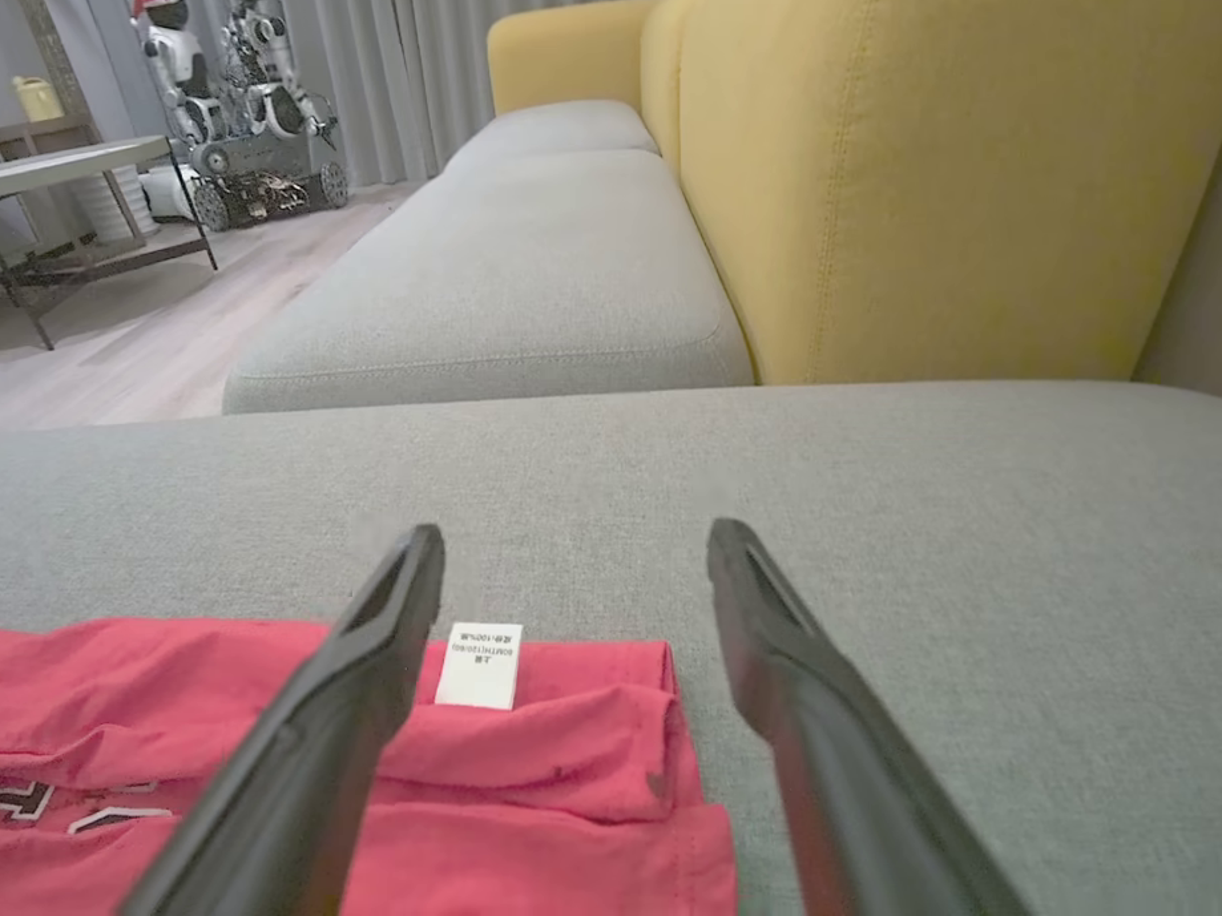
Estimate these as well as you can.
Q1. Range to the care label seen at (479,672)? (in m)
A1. Around 0.226 m.

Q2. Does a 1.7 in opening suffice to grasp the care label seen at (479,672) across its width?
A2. Yes.

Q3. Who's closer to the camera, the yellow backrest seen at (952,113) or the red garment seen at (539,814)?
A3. The red garment.

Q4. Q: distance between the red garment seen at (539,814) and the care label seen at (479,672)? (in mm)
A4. Around 50 mm.

